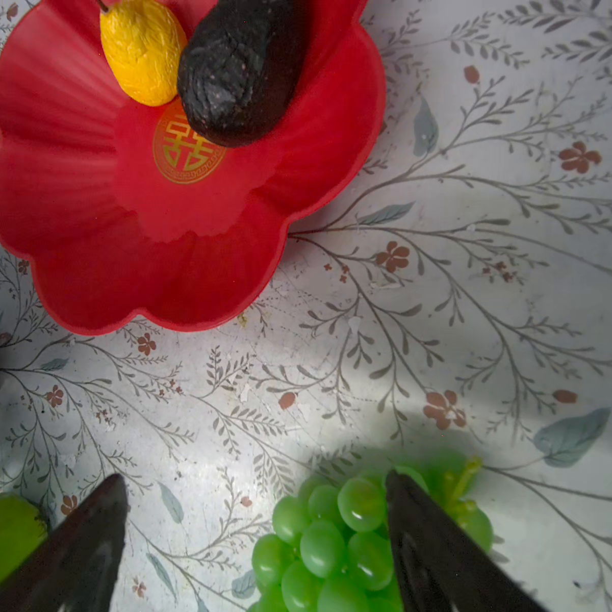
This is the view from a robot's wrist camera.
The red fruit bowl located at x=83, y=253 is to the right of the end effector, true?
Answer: no
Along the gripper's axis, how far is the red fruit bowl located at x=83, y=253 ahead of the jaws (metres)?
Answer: 0.150 m
